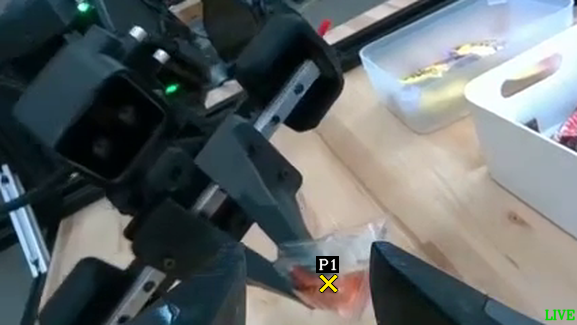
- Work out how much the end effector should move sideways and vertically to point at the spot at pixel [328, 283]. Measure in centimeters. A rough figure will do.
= right: 1 and down: 2
